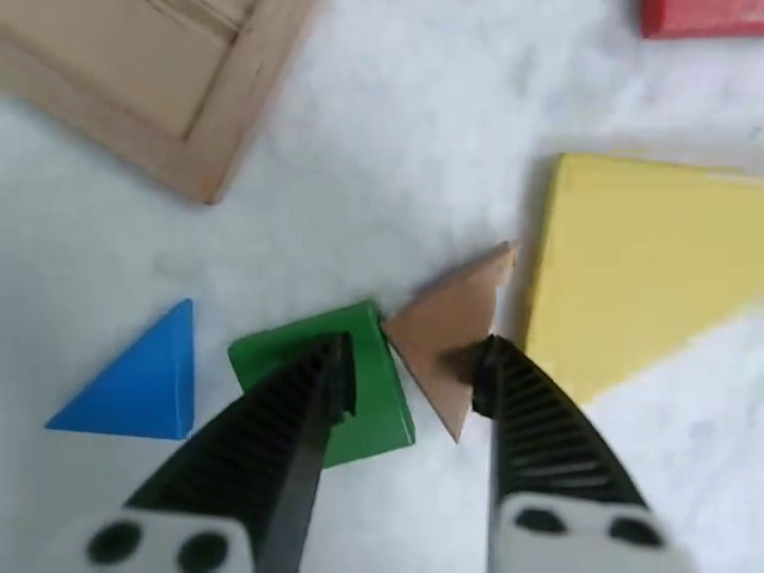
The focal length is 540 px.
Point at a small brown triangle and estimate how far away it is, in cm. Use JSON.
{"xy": [448, 328], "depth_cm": 11.7}
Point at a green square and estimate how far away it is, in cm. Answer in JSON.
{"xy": [380, 412], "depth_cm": 12.4}
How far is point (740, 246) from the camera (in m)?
0.110
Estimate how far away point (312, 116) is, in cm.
11.6
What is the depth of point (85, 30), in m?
0.112
